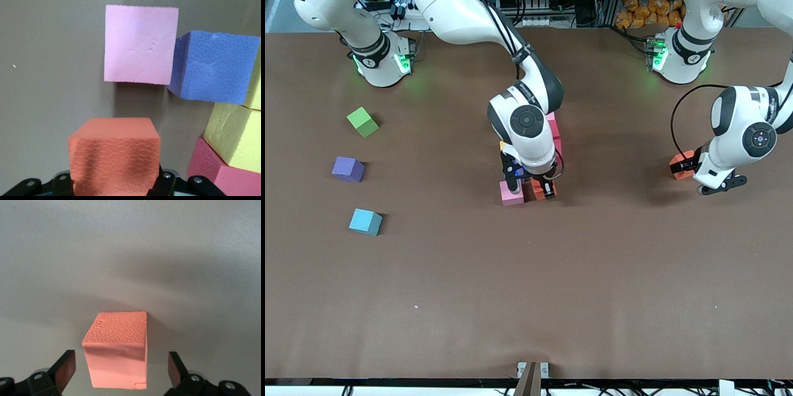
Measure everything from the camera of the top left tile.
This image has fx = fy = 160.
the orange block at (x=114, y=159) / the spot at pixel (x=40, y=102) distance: 16.0 cm
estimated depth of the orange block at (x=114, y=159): 10.1 cm
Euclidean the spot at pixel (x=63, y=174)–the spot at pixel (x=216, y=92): 13.7 cm
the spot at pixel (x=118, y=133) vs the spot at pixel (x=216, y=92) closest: the spot at pixel (x=118, y=133)
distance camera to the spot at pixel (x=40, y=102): 21.4 cm
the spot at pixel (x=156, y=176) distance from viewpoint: 10.5 cm
